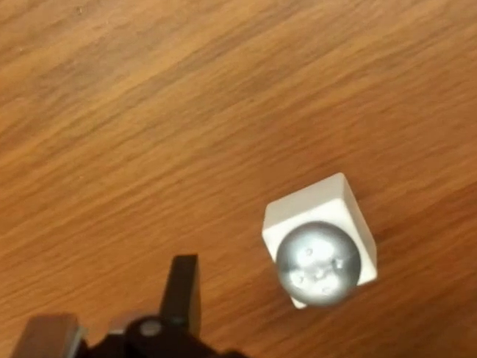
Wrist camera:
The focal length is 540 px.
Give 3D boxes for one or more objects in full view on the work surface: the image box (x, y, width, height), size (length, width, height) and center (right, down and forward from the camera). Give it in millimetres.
1. white block: [262, 173, 116, 112], [36, 35, 53], [33, 20, 213] mm

